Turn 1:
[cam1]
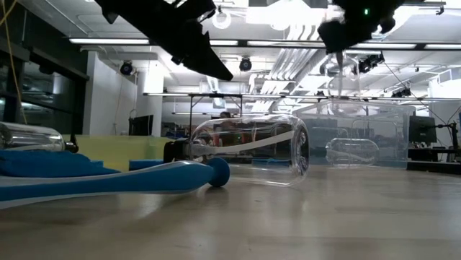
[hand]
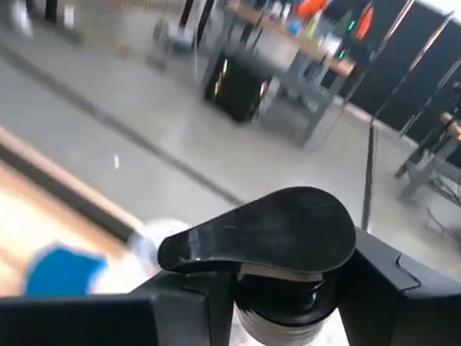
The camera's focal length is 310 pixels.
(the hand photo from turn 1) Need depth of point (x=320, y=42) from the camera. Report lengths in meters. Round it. 2.6 m
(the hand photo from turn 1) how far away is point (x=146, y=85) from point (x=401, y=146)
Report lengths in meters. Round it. 3.7 m
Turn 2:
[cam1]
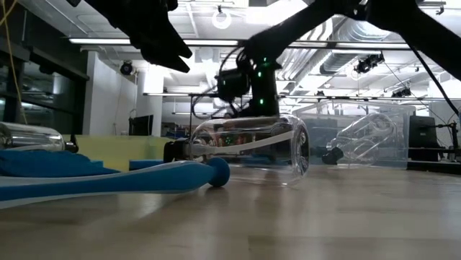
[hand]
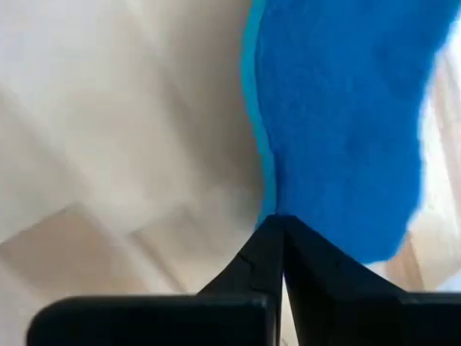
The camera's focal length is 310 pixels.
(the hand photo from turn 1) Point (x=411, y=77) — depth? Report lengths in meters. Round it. 3.9 m
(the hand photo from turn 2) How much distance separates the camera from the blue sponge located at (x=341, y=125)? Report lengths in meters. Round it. 0.1 m
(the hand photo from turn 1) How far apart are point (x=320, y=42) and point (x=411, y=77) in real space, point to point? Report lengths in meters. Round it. 2.1 m
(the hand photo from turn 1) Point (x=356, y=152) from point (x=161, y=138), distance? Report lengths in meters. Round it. 2.4 m
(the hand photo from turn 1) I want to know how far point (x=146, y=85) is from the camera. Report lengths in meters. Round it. 2.7 m
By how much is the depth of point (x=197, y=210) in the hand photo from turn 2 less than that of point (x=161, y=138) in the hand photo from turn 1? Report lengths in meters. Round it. 2.1 m
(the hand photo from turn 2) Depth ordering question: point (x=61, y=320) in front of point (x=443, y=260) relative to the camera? yep
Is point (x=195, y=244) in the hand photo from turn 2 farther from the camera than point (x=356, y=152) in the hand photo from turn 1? nope
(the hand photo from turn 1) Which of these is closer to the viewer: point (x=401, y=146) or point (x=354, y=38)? point (x=354, y=38)
